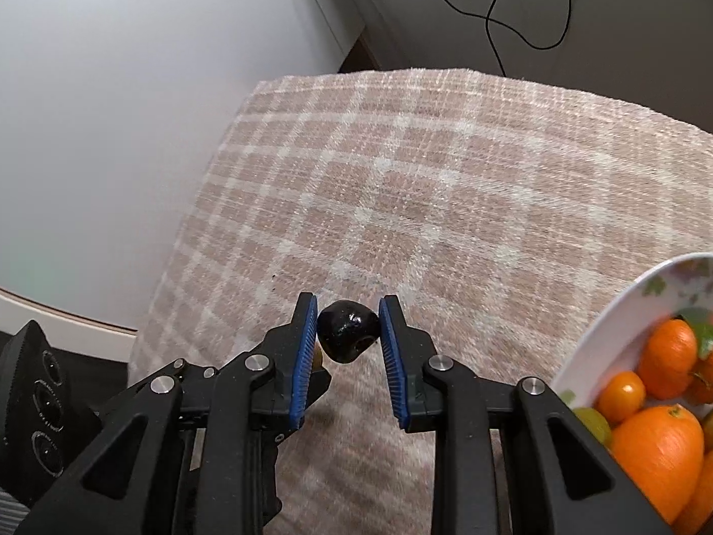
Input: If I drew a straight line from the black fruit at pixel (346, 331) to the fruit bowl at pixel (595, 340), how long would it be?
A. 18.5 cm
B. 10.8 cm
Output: B. 10.8 cm
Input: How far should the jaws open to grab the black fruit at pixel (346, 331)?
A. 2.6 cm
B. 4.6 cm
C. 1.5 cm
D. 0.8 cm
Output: A. 2.6 cm
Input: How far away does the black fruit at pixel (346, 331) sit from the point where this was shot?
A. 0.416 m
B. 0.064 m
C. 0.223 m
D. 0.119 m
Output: D. 0.119 m
